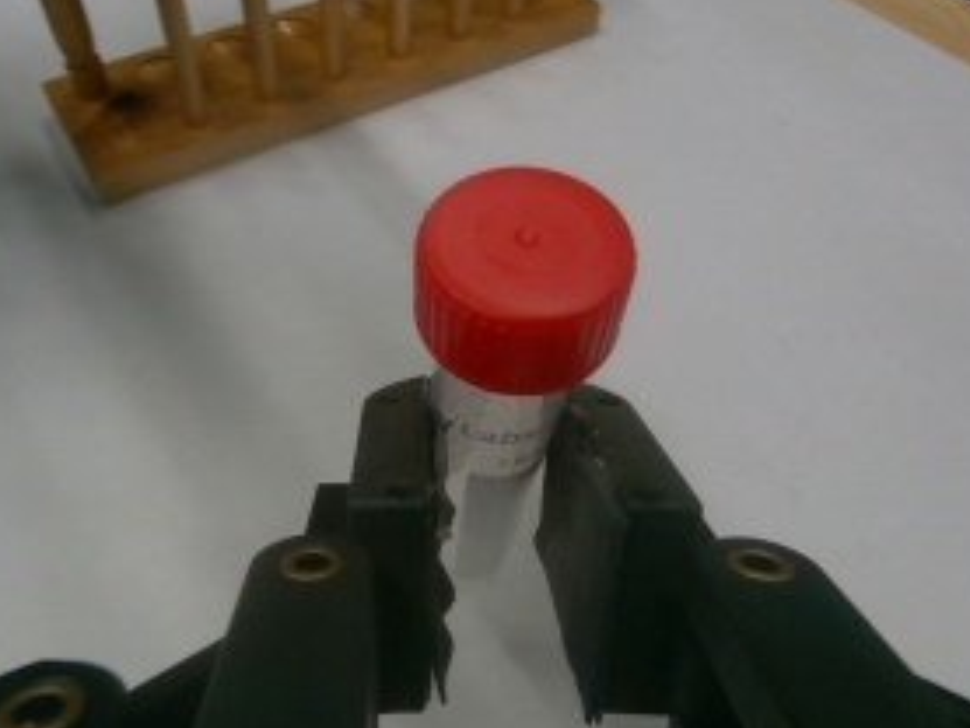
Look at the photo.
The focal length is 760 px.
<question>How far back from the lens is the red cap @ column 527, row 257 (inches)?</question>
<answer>2.9 in.</answer>
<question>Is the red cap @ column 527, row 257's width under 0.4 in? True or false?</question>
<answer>False.</answer>
